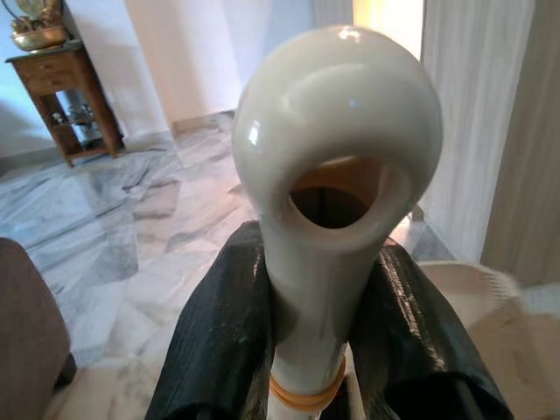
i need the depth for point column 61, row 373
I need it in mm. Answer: 906 mm
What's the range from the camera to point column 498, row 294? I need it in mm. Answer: 411 mm
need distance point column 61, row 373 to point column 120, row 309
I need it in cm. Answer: 26.7 cm
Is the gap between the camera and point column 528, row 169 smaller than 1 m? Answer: Yep
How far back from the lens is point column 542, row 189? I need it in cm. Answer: 80.1 cm
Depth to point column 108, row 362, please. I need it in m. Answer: 0.987 m
